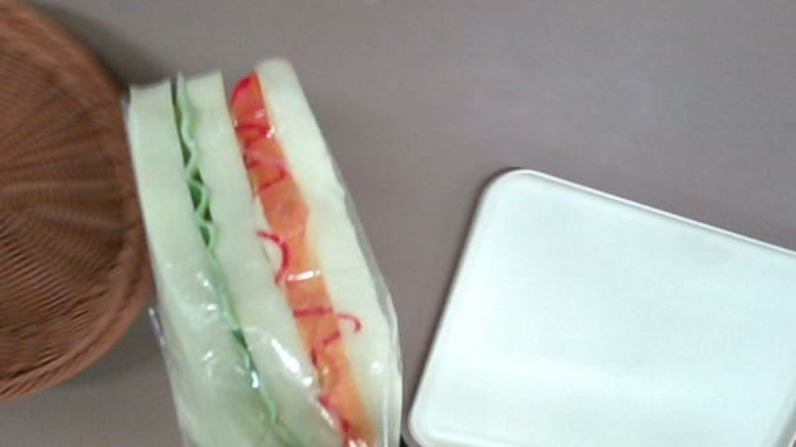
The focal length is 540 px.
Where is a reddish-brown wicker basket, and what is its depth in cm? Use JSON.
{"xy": [55, 225], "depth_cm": 39.0}
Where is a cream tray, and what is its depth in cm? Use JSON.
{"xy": [633, 335], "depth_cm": 48.3}
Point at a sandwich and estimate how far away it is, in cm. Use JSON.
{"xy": [262, 294], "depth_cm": 12.2}
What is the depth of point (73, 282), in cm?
39.9
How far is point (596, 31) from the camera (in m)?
0.42
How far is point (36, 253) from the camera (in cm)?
39.4
